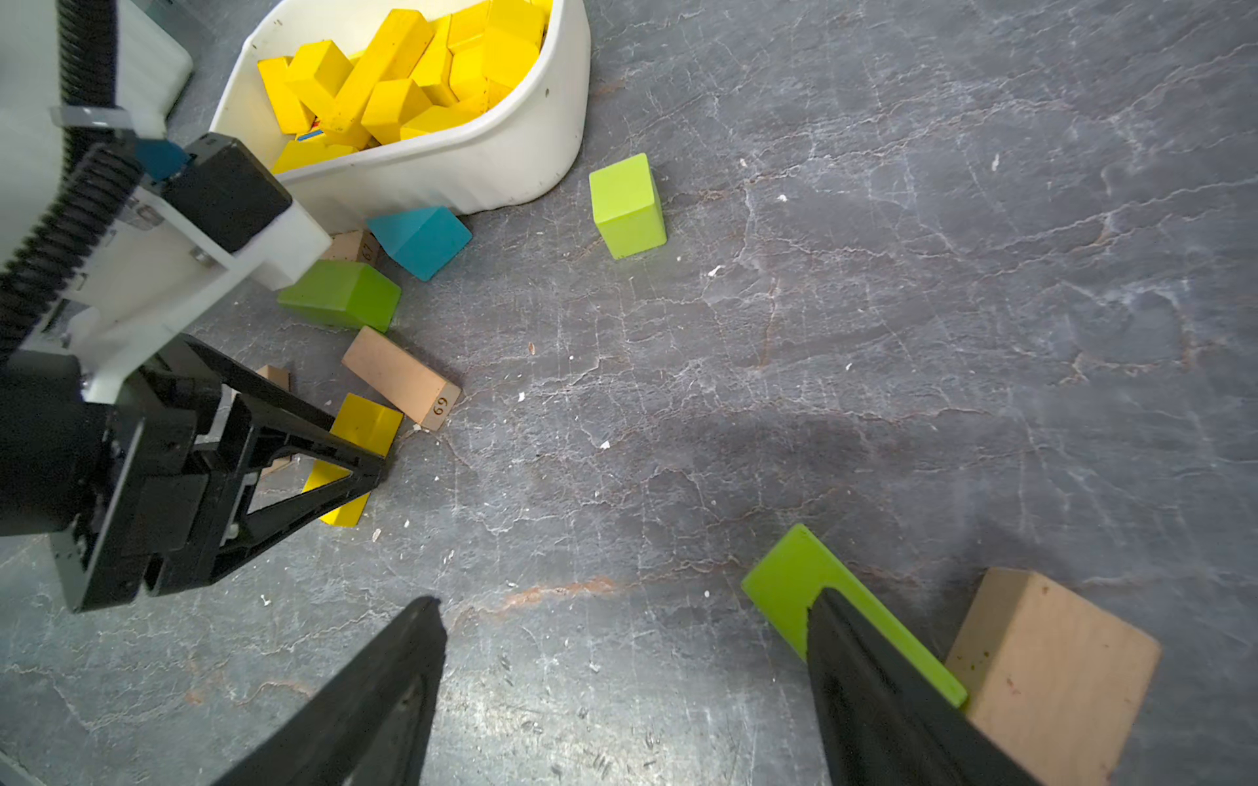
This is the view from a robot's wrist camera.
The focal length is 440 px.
With the origin at the light blue block at (426, 236) and x increasing to the right in the image, is the green block at (622, 184)'s x coordinate positive or negative?
positive
Always grabbing the rightmost remaining item in view, which of the tan block at (1055, 667) or the green block at (622, 184) gets picked second?
the green block
If the arms must not cross, with one working from the image's left and the other from its right, which object goes to the left arm, the light blue block at (426, 236) or the tan block at (1055, 667)?
the light blue block
